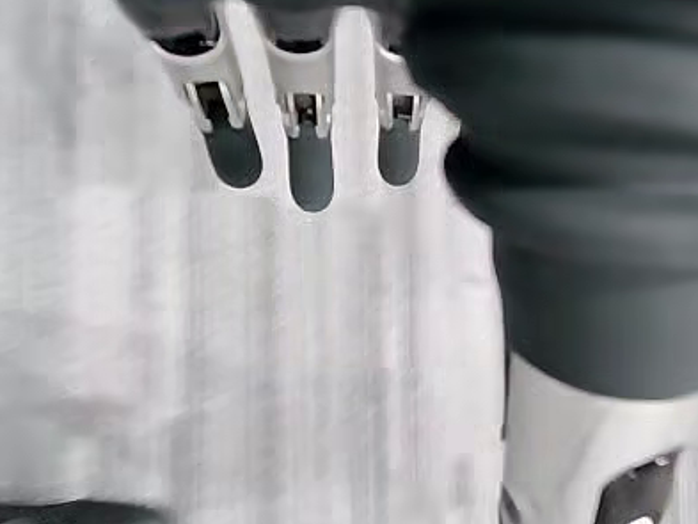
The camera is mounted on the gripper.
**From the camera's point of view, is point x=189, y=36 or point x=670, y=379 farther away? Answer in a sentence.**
The farther one is point x=189, y=36.

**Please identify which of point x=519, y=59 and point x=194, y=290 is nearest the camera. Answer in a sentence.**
I'd say point x=519, y=59.

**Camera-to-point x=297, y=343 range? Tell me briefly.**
Close to 25.6 inches.

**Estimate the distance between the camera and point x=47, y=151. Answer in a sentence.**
I'd estimate 22.9 inches.

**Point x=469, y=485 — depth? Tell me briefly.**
About 28.1 inches.

